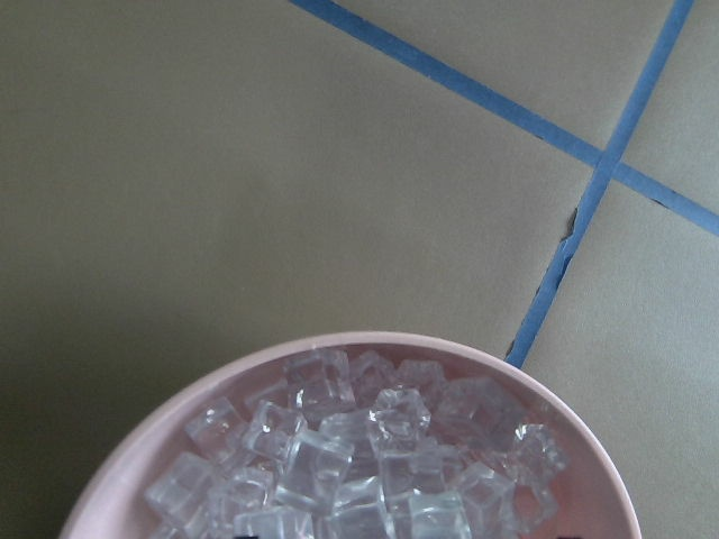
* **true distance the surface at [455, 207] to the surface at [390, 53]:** 0.08 meters
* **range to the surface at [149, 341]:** 0.25 meters
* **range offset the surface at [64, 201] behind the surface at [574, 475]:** 0.04 meters
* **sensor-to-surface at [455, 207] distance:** 0.27 meters
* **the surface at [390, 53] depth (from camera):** 0.26 meters
